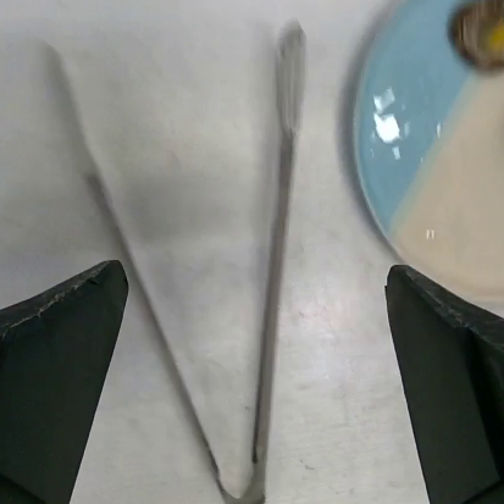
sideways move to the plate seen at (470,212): right 12.2cm
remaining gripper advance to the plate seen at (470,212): 10.0cm
